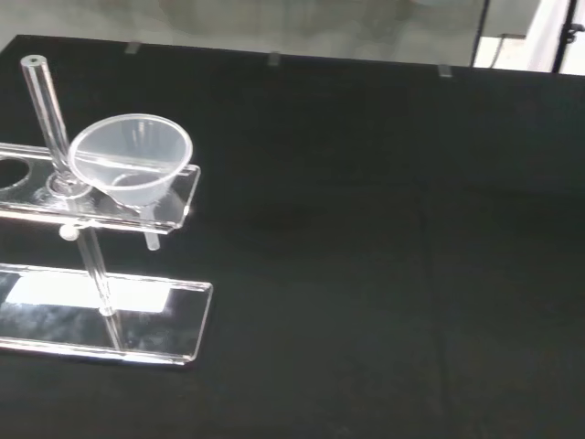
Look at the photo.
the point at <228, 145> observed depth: 0.795 metres.
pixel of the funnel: <130, 171>
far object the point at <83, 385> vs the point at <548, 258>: The point at <548, 258>.
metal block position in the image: Metal block not visible.
